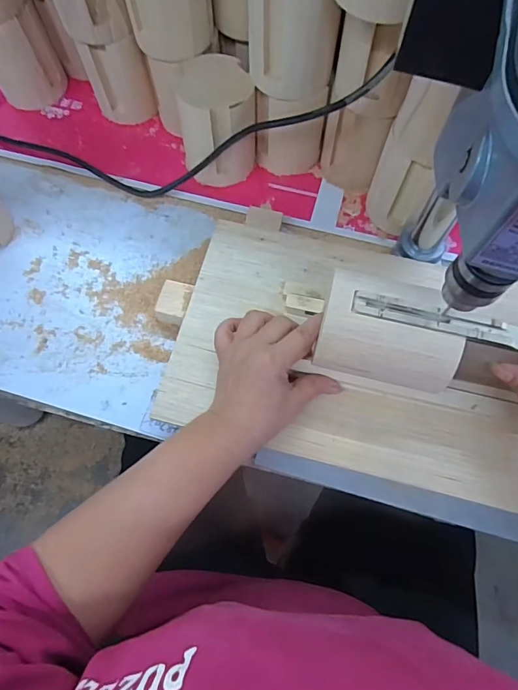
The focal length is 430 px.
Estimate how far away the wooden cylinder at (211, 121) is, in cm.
45.9
